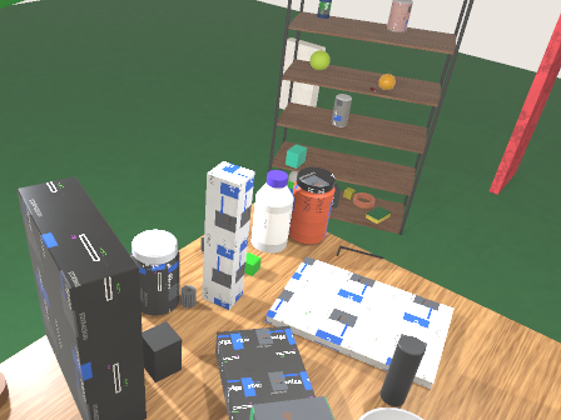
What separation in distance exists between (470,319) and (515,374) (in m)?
0.096

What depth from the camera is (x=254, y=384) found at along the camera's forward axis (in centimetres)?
57.2

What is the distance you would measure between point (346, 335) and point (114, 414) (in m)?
0.301

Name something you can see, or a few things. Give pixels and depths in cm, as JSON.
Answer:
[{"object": "bottle", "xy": [272, 214], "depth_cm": 79.1}, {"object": "cylinder", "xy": [402, 370], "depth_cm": 58.5}]

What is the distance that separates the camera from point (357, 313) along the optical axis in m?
0.724

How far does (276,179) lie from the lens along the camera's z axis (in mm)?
778

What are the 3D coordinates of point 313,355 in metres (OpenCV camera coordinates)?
(0.041, 0.180, 0.666)

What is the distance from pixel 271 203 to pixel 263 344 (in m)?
0.232

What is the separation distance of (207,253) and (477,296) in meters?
1.694

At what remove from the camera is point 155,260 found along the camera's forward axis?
2.085 ft

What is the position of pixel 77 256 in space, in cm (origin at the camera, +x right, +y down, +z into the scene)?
(-17.3, 4.0, 44.7)

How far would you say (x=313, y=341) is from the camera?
2.250 ft

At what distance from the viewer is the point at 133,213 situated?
232.8 centimetres

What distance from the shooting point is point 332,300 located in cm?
73.9

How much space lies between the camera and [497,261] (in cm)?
233.5
